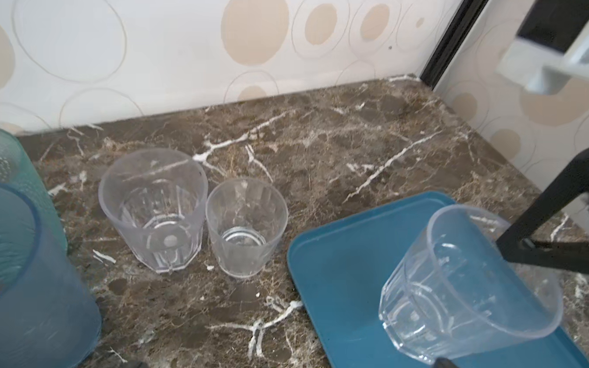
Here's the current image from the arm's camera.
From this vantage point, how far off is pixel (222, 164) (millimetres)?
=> Its depth is about 394 millimetres.
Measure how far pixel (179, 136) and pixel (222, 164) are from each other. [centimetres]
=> Looks like 7.4 centimetres.
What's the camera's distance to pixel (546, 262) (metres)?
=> Close to 0.180 metres.
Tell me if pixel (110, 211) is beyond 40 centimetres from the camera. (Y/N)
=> N
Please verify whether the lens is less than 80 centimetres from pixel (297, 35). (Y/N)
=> Y
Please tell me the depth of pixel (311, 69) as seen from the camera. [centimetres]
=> Estimated at 53.9 centimetres.
